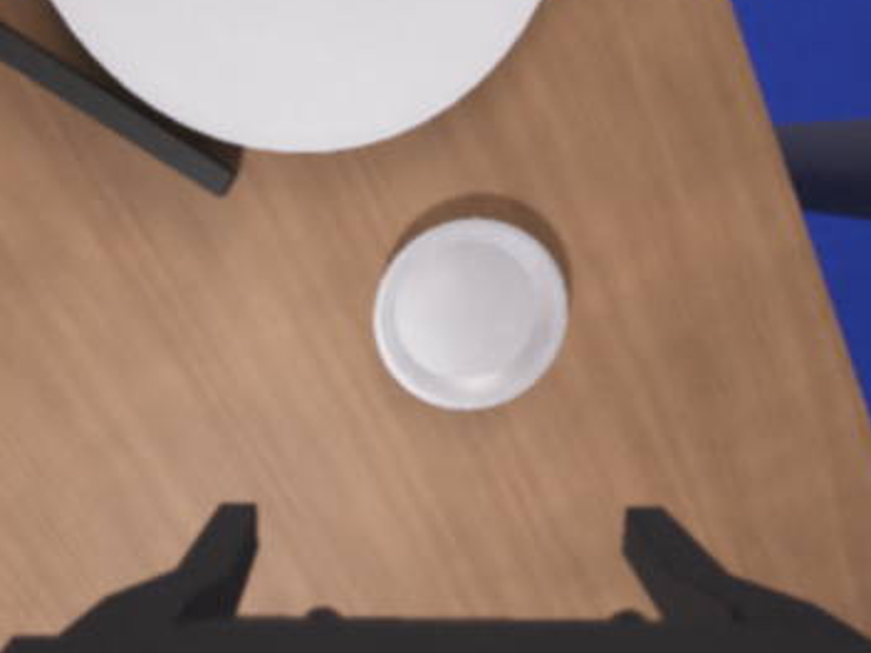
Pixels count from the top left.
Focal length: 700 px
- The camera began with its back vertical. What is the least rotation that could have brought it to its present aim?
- 73°
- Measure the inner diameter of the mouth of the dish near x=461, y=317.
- 84 millimeters
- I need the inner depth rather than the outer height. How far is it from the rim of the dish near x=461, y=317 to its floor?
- 11 millimeters
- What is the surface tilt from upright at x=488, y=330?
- 90°
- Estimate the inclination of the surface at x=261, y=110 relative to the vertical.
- 69°
